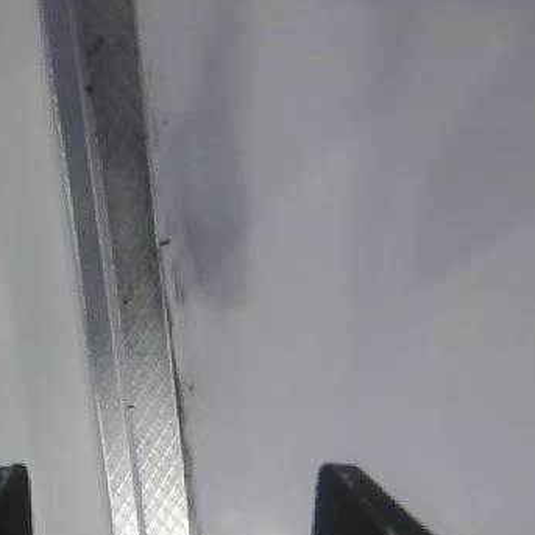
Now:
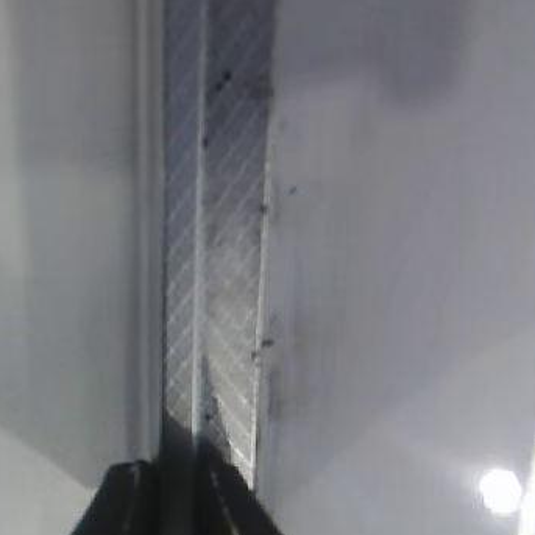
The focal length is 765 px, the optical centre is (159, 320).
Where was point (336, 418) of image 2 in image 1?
[245, 310]
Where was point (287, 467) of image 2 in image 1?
[210, 350]
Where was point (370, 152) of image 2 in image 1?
[237, 91]
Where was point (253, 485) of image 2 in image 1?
[181, 364]
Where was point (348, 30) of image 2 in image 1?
[203, 1]
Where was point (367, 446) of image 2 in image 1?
[277, 334]
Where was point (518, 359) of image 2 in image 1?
[402, 256]
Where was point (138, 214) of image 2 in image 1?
[67, 153]
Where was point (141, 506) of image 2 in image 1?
on the gripper
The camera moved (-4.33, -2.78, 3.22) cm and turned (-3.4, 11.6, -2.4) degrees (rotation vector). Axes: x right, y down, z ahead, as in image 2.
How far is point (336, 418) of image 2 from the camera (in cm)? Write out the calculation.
Same point in image 1: (245, 310)
Lens distortion: small
With the camera's turn undone = (245, 310) rotated by (3.4, -11.6, 2.4) degrees = (91, 265)
Shift in x = 91 - 336 = -245 px
Pixels from centre = 91 - 159 = -68 px
Depth = (focal length × move right - pixels from centre × move ahead) / shift = (765 × (-4.33) - (-68) × 3.22) / (-245) = (-3312.45 - (-218.96)) / (-245) = -3093.49 / (-245) = 12.6 cm
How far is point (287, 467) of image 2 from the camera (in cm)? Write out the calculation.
Same point in image 1: (210, 350)
Lens distortion: small
With the camera's turn undone = (210, 350) rotated by (3.4, -11.6, 2.4) degrees = (54, 303)
Shift in x = 54 - 287 = -233 px
Pixels from centre = 54 - 159 = -105 px
Depth = (focal length × move right - pixels from centre × move ahead) / shift = (765 × (-4.33) - (-105) × 3.22) / (-233) = (-3312.45 - (-338.1)) / (-233) = -2974.35 / (-233) = 12.8 cm
